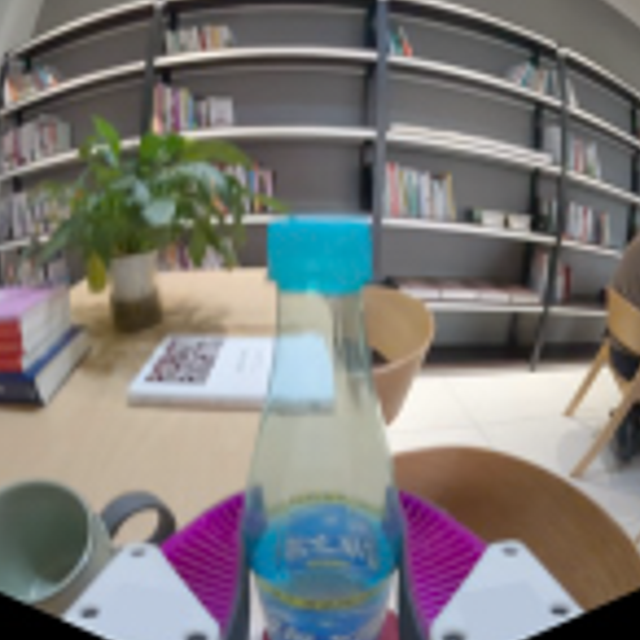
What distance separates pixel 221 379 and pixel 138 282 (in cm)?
27.9

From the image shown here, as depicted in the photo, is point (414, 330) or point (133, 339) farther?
point (414, 330)

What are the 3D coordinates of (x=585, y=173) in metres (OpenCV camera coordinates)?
(1.565, -0.903, 1.732)

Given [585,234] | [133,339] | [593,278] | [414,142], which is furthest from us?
[593,278]

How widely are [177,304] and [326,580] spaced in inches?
28.88

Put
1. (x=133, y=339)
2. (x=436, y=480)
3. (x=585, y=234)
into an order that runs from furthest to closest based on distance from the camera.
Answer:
(x=585, y=234) → (x=133, y=339) → (x=436, y=480)

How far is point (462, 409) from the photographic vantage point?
68.23 inches

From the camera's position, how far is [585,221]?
1.883 m

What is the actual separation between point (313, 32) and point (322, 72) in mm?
258

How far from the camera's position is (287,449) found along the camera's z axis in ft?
0.355

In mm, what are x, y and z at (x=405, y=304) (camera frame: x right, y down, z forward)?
(193, -36, 855)

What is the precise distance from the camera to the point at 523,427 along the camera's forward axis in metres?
1.581

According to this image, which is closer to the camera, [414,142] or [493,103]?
[414,142]

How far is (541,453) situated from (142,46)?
2.840 meters

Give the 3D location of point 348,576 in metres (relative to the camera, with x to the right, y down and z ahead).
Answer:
(0.009, 0.081, 0.102)

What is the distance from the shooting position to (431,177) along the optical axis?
5.841 feet

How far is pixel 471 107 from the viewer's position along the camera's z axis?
1.768 metres

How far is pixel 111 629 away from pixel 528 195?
245.2 cm

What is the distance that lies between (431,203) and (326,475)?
191.7 centimetres

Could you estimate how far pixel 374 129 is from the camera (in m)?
1.561

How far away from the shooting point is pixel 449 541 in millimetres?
103

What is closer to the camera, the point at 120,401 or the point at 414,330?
the point at 120,401

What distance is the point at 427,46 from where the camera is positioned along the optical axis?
1640 mm
